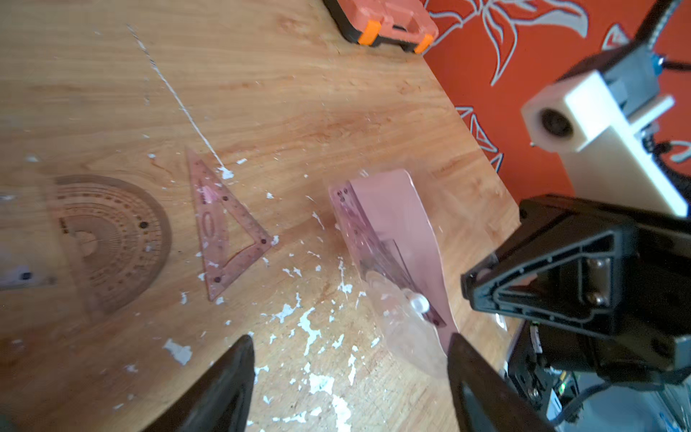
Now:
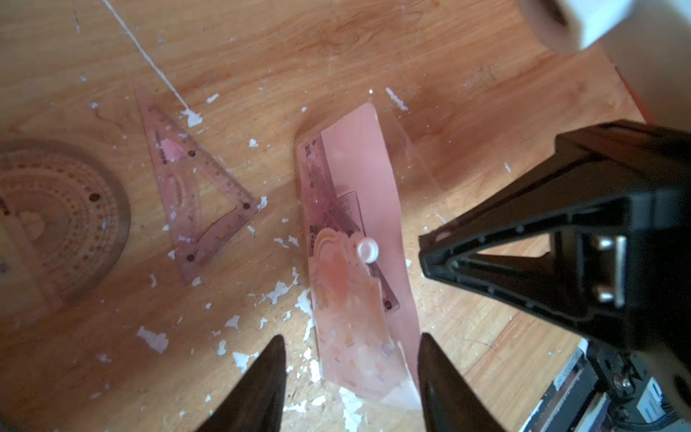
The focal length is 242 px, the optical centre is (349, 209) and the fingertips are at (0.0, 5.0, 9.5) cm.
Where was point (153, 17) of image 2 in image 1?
[203, 102]
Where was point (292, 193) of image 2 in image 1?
[297, 235]
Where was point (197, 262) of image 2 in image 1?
[223, 284]
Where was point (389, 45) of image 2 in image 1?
[361, 141]
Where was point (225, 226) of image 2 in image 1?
[246, 256]
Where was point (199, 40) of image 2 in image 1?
[234, 121]
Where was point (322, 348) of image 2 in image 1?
[318, 362]
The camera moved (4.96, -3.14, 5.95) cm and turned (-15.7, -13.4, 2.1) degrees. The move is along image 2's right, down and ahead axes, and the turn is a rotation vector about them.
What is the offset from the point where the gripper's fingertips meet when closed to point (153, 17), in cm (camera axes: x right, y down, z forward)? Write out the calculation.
In image 1: (203, 102)
Lens distortion: small
Corrected for the turn = (203, 102) rotated by (15.7, 13.4, -2.1) degrees = (250, 34)
Parallax in x = 250 - 153 = 97 px
Pixels from centre = 250 - 349 = -99 px
Depth = (focal length * move right - pixels from centre * move ahead) / parallax = (242 * 4.96 - (-99) * 5.95) / 97 = (1200.32 - (-589.05)) / 97 = 1789.37 / 97 = 18.4 cm
Right of the camera ≈ -15.0 cm
Down from the camera ≈ -13.7 cm
Offset = (right, down, depth) - fingertips = (-15.0, -13.7, 18.4) - (0.0, 5.0, 9.5) = (-15.0, -18.7, 8.9) cm
Is that point where the fingertips would close? no
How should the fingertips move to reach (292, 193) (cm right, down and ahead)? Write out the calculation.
In image 1: (297, 235)
Lens distortion: small
Corrected for the turn = (297, 235) rotated by (15.7, 13.4, -2.1) degrees = (354, 169)
Parallax in x = 354 - 292 = 62 px
Pixels from centre = 354 - 349 = 5 px
Depth = (focal length * move right - pixels from centre * move ahead) / parallax = (242 * 4.96 - 5 * 5.95) / 62 = (1200.32 - 29.75) / 62 = 1170.57 / 62 = 18.9 cm
Right of the camera = (x - centre x) * depth / focal length = (292 - 349) * 18.9 / 242 = -4.5 cm
Down from the camera = (y - centre y) * depth / focal length = (193 - 209) * 18.9 / 242 = -1.2 cm
Offset = (right, down, depth) - fingertips = (-4.5, -1.2, 18.9) - (0.0, 5.0, 9.5) = (-4.5, -6.2, 9.4) cm
Is that point where the fingertips would close? no
